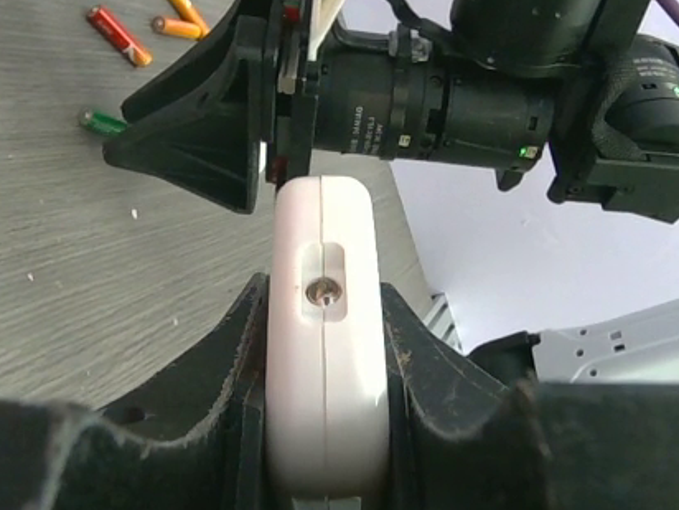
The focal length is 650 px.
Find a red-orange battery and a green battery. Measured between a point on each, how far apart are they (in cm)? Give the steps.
Red-orange battery: at (101, 17), depth ≈ 35.3 cm
Green battery: at (101, 124), depth ≈ 33.2 cm
Gap in the image plane ≈ 6.2 cm
Depth gap = 35.3 − 33.2 = 2.1 cm
Straight-line distance = √(gap in the image plane² + depth gap²) = √(6.2² + 2.1²) = 6.5 cm
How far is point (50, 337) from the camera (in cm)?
27.2
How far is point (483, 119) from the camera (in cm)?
28.1
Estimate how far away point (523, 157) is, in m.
0.292
